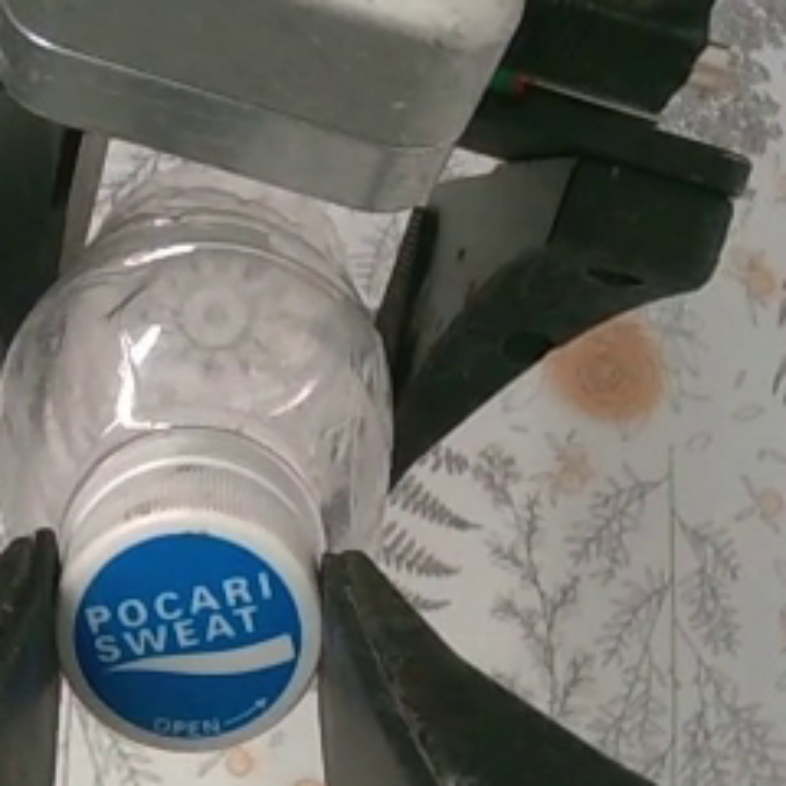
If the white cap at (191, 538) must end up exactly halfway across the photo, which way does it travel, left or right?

right

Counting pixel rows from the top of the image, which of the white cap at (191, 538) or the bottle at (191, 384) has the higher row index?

the white cap

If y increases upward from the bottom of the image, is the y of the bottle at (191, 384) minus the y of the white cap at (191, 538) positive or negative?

positive

